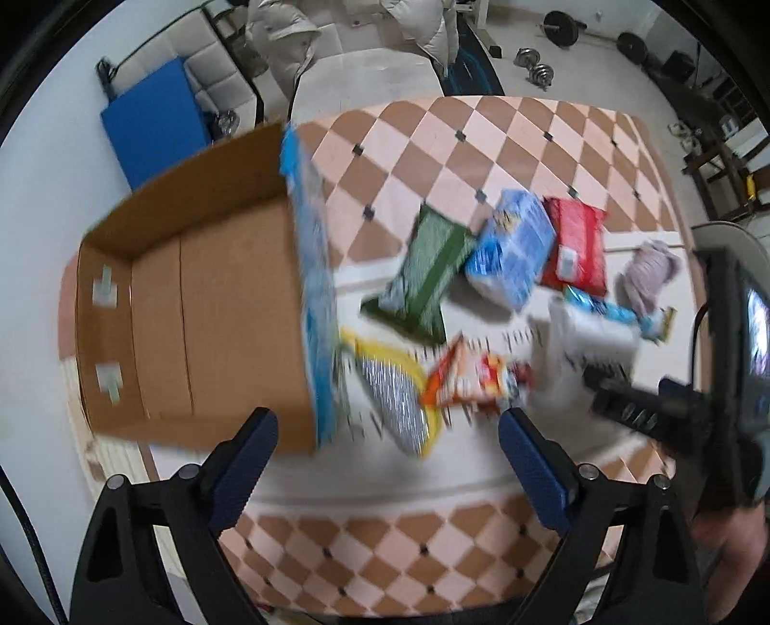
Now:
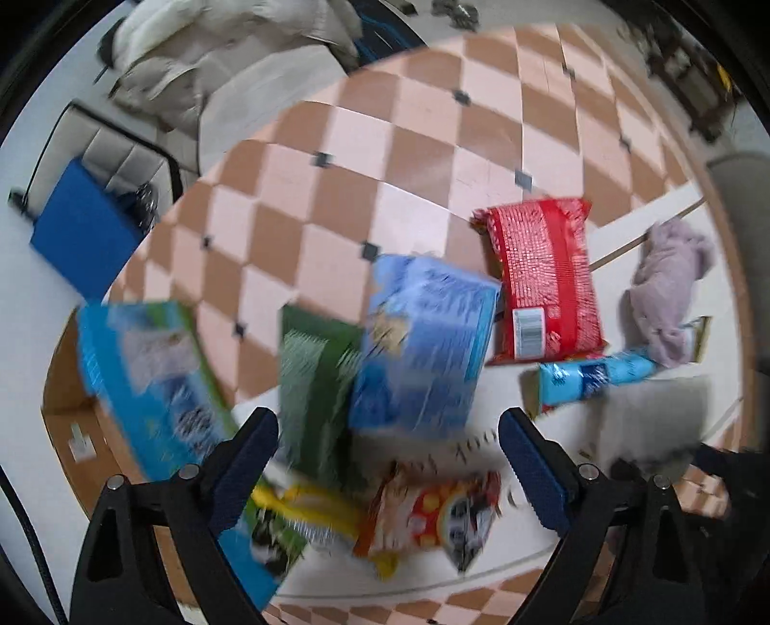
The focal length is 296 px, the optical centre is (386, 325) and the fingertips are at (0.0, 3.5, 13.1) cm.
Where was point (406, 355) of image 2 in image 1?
[515, 234]
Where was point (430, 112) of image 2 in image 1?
[529, 137]
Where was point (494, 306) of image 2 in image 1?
[552, 240]
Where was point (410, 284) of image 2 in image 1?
[524, 201]
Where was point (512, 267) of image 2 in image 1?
[564, 225]
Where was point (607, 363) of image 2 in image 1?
[606, 304]
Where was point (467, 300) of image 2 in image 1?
[544, 226]
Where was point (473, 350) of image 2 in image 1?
[540, 256]
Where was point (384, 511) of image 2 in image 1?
[460, 357]
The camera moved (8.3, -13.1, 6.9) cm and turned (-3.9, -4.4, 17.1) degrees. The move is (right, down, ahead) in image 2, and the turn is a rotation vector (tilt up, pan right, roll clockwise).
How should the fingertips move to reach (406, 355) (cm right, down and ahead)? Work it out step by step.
Match in image 1: (515, 234)
Lens distortion: too large to triangulate
Depth by eye ≈ 13.6 cm
Right of the camera = (x - centre x) × depth / focal length = (406 - 386) × 13.6 / 296 = 0.9 cm
Down from the camera = (y - centre y) × depth / focal length = (355 - 325) × 13.6 / 296 = 1.4 cm
From the fingertips = (right, down, depth) - fingertips = (0.9, 1.4, 13.6) - (0.0, 3.5, 13.1) = (0.9, -2.1, 0.5) cm
Between the fingers? no
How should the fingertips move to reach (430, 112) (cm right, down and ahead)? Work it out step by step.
Match in image 1: (529, 137)
Lens distortion: too large to triangulate
Depth by eye ≈ 17.5 cm
Right of the camera ≈ 3.2 cm
Down from the camera ≈ -15.8 cm
From the fingertips = (right, down, depth) - fingertips = (3.2, -15.8, 17.5) - (0.0, 3.5, 13.1) = (3.2, -19.3, 4.4) cm
Between the fingers? no
